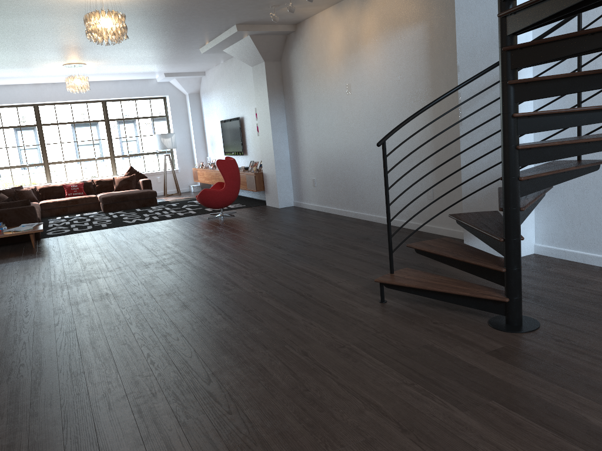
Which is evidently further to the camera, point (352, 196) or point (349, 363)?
point (352, 196)

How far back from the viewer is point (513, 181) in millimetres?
3073

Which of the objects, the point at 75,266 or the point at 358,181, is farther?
the point at 358,181

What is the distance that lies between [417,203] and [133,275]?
3.35 m

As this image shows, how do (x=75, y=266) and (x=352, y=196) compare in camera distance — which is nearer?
(x=75, y=266)

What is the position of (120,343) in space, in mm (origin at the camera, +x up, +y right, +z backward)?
(-810, -1232, -3566)

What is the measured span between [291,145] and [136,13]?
3.43 meters

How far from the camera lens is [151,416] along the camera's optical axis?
8.45ft

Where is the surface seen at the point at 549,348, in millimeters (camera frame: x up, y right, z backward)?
(-685, 1382, -2900)

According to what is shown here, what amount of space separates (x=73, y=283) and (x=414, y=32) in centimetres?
457

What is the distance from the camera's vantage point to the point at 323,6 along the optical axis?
723 cm

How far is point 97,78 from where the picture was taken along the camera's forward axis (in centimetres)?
1244

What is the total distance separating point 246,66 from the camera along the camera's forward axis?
34.4ft

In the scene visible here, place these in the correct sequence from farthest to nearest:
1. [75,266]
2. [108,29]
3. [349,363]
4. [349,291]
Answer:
[75,266]
[108,29]
[349,291]
[349,363]

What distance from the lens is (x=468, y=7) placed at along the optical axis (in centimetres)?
471

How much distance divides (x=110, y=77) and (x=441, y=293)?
1118 centimetres

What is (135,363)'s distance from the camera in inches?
127

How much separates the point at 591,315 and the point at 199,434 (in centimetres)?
252

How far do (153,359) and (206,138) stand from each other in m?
11.1

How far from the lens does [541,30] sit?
14.5 ft

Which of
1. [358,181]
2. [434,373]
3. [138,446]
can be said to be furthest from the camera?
[358,181]

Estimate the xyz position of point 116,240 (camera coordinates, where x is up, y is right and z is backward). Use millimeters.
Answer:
(-219, -2691, -7613)

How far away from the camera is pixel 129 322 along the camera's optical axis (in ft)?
13.1
